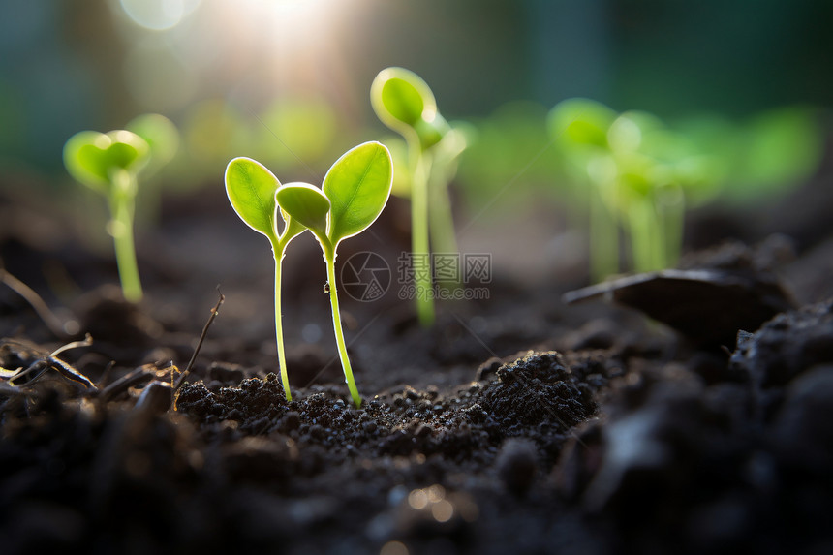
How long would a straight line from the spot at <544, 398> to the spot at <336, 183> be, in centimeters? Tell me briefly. 4.5 cm or so.
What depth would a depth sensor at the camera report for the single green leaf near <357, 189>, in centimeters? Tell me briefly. Estimated at 8.4 cm.
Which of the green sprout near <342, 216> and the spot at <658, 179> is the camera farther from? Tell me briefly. The spot at <658, 179>, I'd say.
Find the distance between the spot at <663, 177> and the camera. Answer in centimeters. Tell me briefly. Somewhere near 12.8 cm.
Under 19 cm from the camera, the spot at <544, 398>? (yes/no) Yes.
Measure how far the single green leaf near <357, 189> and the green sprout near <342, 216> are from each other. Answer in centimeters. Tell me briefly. It's about 0.5 cm.
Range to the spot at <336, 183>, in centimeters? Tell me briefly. Looks like 8.4 cm.
